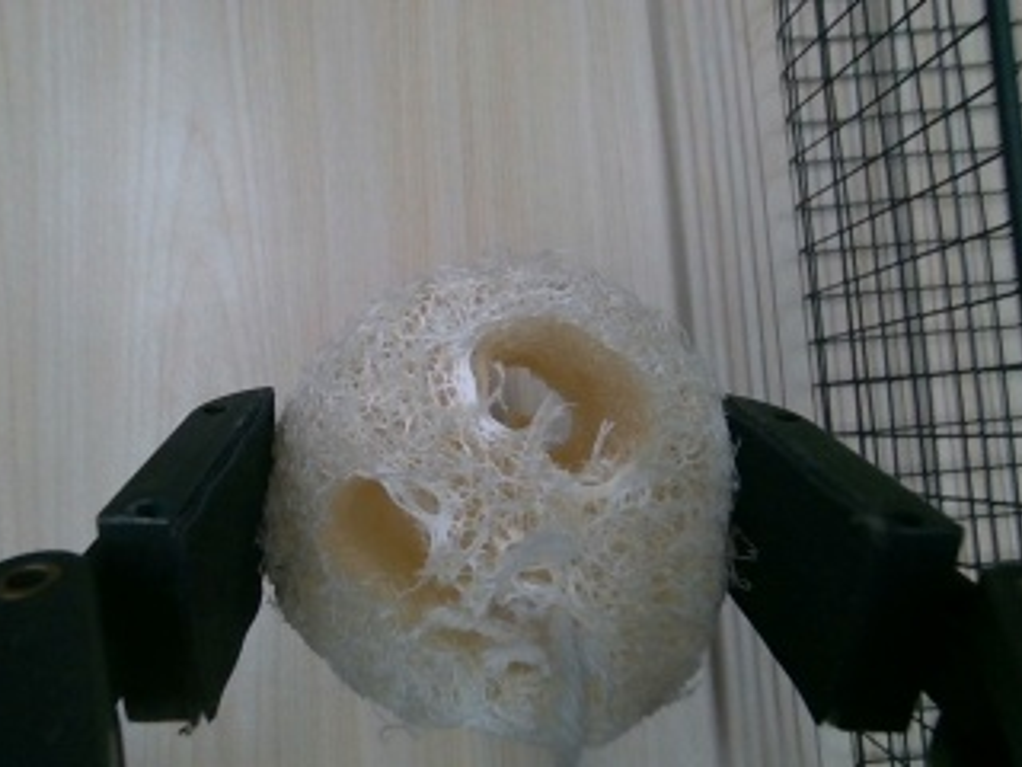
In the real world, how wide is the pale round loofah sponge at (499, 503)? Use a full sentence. A gripper closing on the pale round loofah sponge at (499, 503) needs an opening of about 55 mm.
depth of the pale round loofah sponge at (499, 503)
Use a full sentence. The pale round loofah sponge at (499, 503) appears at a camera distance of 78 mm.
